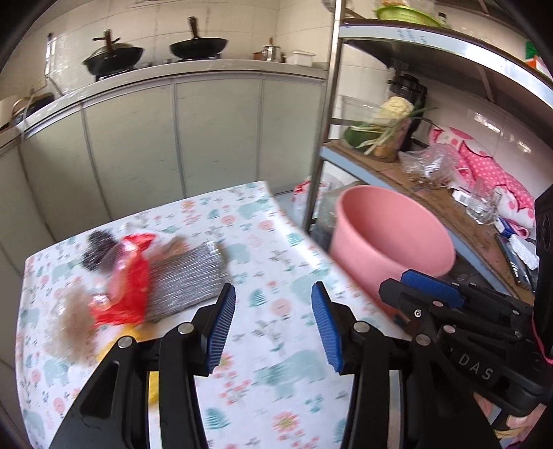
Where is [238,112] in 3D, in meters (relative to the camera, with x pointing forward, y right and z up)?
(0.846, -0.169, 0.559)

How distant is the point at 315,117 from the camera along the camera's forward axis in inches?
41.78

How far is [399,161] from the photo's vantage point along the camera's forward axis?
53.4 cm

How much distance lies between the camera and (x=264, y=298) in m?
0.234

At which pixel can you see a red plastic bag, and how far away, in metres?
(130, 283), 0.186 metres

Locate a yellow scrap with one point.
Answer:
(152, 380)

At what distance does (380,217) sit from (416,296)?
336 mm

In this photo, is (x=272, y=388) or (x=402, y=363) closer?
(x=402, y=363)

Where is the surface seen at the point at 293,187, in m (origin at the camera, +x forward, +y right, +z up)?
(1.322, 0.113, 0.302)

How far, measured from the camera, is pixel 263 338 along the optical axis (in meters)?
0.196

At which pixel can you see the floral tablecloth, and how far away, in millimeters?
[277,242], 304 millimeters

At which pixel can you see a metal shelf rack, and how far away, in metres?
(325,138), 0.593 metres

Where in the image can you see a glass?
(482, 204)

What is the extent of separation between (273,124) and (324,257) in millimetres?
915

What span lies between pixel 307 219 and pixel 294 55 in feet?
2.677

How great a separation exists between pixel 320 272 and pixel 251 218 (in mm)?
143

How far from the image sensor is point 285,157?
44.94 inches

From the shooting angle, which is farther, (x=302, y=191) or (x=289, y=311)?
(x=302, y=191)

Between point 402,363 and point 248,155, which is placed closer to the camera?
point 402,363

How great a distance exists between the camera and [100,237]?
22.4cm

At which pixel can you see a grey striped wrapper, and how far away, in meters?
[187,280], 0.232 meters

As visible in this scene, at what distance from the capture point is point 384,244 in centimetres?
43.3

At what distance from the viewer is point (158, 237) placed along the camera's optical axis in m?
0.269
